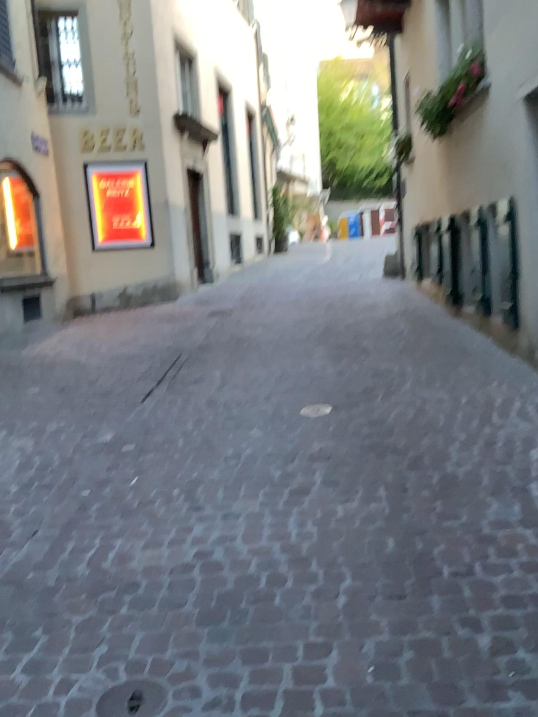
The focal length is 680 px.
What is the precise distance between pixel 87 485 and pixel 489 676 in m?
2.17

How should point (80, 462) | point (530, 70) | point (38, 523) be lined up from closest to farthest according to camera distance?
1. point (38, 523)
2. point (80, 462)
3. point (530, 70)

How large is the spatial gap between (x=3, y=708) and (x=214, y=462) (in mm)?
1888

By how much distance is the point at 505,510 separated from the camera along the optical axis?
9.32ft

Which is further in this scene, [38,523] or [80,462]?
[80,462]

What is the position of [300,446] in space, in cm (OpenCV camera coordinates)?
(18, 49, 385)

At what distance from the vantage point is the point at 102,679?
2.04 m

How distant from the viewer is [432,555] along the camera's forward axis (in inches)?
101

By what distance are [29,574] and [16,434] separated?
1588 mm

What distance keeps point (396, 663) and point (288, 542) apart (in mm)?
833

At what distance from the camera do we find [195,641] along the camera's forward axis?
86.1 inches

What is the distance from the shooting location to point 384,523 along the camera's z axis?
9.34ft

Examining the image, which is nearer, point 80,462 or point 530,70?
point 80,462

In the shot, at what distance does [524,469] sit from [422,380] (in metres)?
1.51

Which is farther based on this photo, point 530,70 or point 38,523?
point 530,70

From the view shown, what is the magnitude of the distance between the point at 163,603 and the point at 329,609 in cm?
58

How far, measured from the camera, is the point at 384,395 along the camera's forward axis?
4.51 m

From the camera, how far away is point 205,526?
297 cm

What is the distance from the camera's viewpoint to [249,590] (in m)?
2.45

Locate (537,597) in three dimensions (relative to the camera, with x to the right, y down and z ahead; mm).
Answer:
(876, 779, 2266)

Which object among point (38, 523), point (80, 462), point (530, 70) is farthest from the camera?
point (530, 70)

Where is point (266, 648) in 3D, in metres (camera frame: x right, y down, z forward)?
(-0.01, 0.89, 2.13)

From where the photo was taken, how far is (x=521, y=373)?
4613 mm
